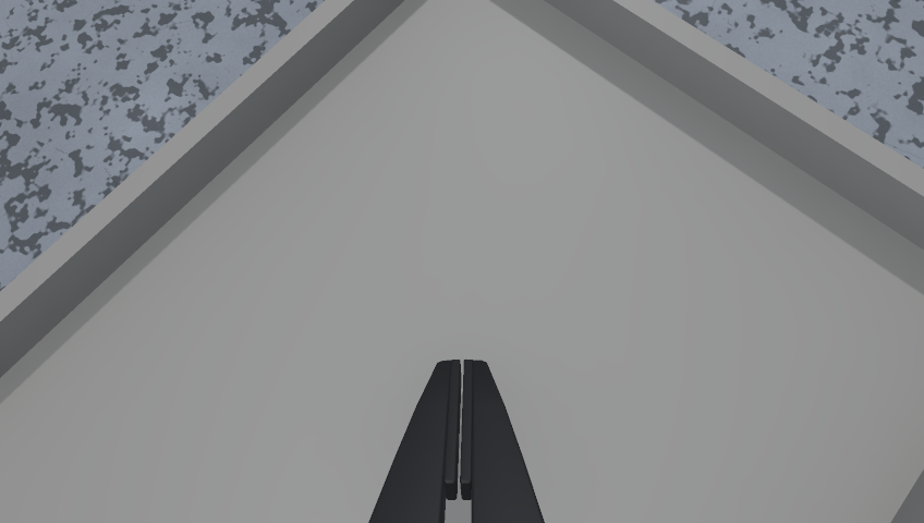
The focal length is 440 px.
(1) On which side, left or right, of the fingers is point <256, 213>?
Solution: Left
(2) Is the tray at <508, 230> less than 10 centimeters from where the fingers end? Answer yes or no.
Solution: Yes
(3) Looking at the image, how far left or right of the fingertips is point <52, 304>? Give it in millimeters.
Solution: 125 millimeters to the left
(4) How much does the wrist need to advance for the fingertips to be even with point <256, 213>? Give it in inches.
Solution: 1.7 inches
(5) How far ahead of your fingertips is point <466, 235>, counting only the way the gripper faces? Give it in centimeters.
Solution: 3.7 centimeters
